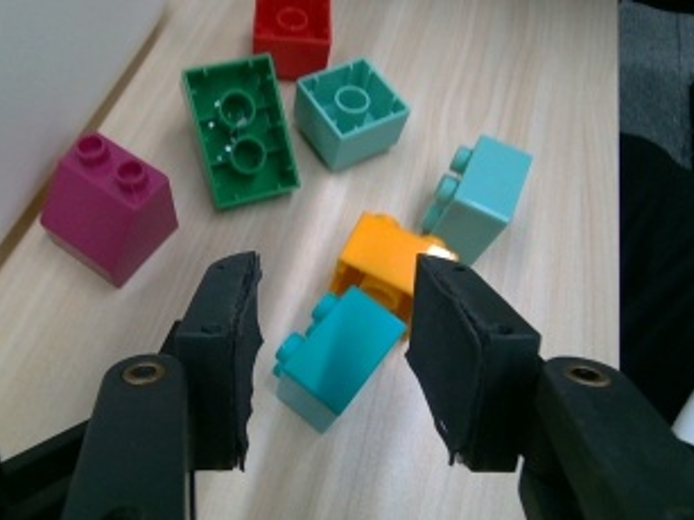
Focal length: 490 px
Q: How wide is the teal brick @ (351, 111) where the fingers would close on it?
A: 3.8 cm
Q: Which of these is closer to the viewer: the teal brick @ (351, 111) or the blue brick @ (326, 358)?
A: the blue brick
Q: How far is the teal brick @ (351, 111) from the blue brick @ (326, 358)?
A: 9.9 cm
